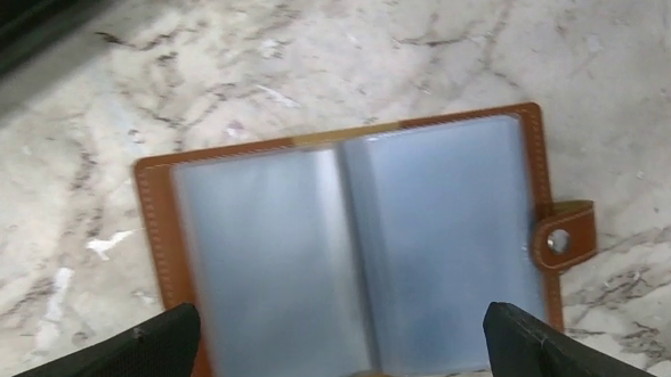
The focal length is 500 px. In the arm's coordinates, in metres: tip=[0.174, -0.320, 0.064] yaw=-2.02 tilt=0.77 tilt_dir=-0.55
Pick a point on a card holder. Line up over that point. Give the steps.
Card holder: at (352, 257)
Spot straight below the gripper: (335, 287)
Gap right in the picture ≈ 0.007 m
Gap up in the picture ≈ 0.011 m
Picture right, in the arm's axes = (cos(yaw), sin(yaw)) = (cos(-2.02), sin(-2.02)) = (-0.434, -0.901)
Picture up, in the arm's axes = (-sin(yaw), cos(yaw)) = (0.901, -0.434)
Move = gap right · picture right + gap up · picture up = 0.007 · (-0.434, -0.901) + 0.011 · (0.901, -0.434) = (0.007, -0.011) m
Target = tip + move = (0.174, -0.320) + (0.007, -0.011) = (0.181, -0.331) m
Length of the move = √(0.007² + (-0.011)²) = 0.013 m
Lined up to begin with (within 0.02 m)? 0.013 < 0.02, so yes
